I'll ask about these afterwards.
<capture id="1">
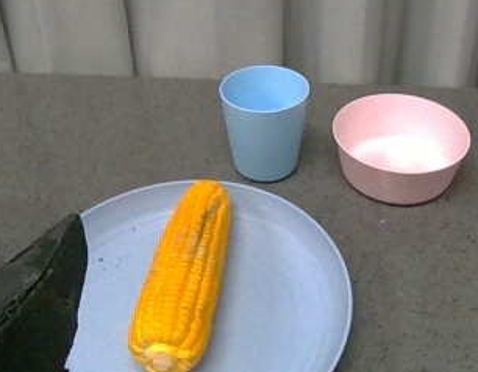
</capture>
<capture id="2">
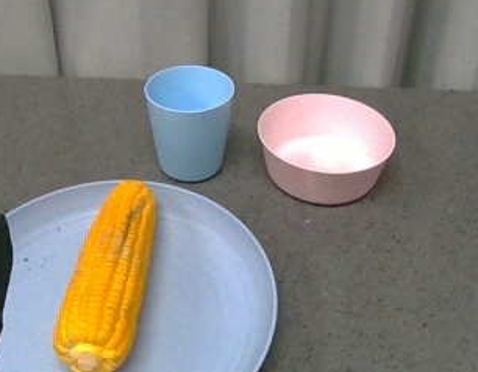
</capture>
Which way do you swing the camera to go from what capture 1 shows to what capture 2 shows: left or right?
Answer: right
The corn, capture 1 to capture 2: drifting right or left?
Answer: left
